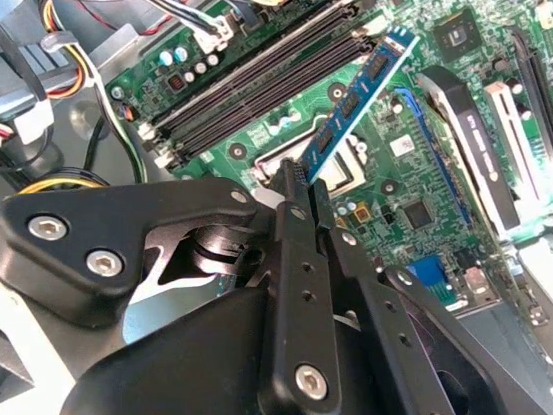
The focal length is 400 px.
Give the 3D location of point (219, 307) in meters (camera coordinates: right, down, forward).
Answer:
(-0.012, 0.021, 0.081)

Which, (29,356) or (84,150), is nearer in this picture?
(29,356)

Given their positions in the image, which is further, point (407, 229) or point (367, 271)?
point (407, 229)

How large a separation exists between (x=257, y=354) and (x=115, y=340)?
0.089 feet

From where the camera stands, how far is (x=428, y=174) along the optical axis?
0.27m

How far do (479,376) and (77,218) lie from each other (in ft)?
0.32

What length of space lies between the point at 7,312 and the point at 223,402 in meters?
0.05

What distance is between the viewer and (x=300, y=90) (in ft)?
0.79

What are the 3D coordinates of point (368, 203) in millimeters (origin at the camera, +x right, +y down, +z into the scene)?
(65, -3, 281)

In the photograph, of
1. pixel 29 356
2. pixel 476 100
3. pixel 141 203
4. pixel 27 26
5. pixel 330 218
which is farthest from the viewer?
pixel 476 100

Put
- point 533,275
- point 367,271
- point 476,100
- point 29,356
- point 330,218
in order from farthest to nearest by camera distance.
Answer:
point 533,275
point 476,100
point 330,218
point 367,271
point 29,356

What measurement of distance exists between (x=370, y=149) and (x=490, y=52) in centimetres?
8.6

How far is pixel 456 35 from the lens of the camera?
0.22 meters

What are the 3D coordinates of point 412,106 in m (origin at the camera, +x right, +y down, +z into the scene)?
(0.079, -0.059, 0.233)

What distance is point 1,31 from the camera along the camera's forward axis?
0.18 m

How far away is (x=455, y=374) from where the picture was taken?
9.8cm

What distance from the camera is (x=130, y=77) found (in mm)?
249

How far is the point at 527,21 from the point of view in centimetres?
21.7

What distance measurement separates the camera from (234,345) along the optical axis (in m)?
0.07

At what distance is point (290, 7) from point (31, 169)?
0.742 ft

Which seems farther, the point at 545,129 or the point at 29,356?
the point at 545,129

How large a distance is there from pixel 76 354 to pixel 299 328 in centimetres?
4.1

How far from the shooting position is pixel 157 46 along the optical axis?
0.794ft
